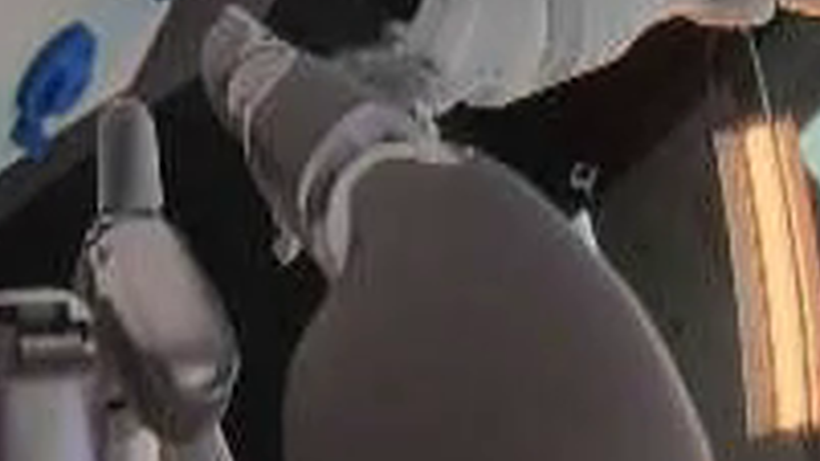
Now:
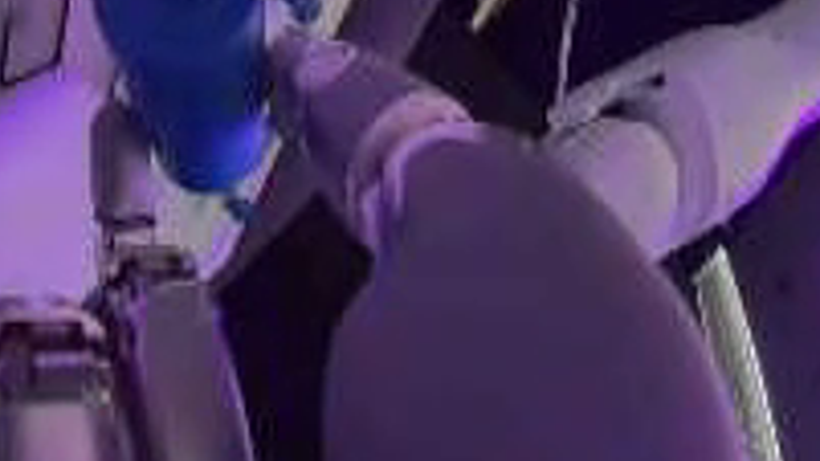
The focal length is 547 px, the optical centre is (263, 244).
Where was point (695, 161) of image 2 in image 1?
[565, 11]
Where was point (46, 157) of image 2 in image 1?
out of view
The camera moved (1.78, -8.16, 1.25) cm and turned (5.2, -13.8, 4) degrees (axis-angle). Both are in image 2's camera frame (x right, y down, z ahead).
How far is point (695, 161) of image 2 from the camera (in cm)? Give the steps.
Same point in image 1: (565, 11)
Lens distortion: too large to triangulate
Depth ≈ 28.4 cm
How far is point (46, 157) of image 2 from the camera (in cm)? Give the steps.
Same point in image 1: out of view, so can't triangulate
Depth ≈ 16.8 cm
